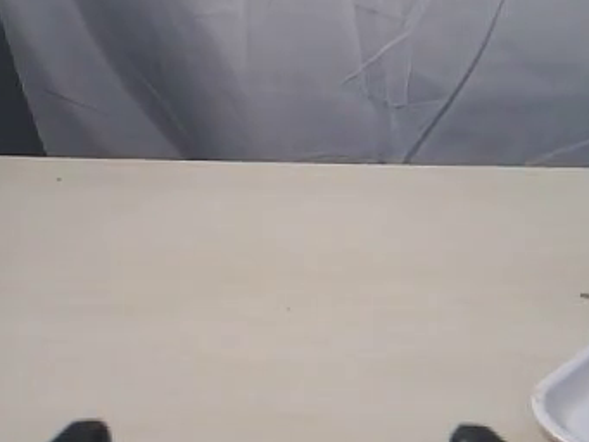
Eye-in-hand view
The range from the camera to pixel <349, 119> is 80.9 centimetres.
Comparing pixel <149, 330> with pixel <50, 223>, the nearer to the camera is pixel <149, 330>.
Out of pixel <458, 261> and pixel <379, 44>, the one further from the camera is pixel <379, 44>.
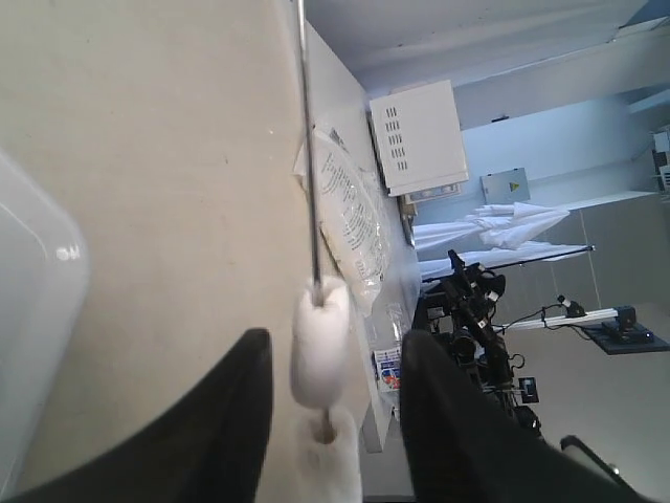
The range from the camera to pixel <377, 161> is 153.1 centimetres.
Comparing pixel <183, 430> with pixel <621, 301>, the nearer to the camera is pixel <183, 430>.
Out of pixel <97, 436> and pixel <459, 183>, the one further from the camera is pixel <459, 183>.
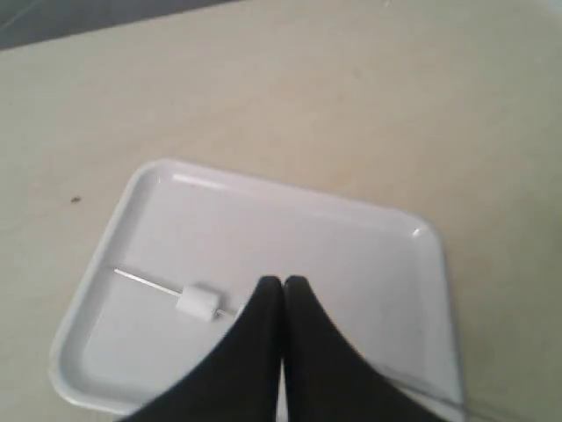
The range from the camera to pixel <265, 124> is 42.5 centimetres.
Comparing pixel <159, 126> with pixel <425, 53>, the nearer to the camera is pixel <159, 126>.
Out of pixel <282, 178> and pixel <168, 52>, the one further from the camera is pixel <168, 52>.
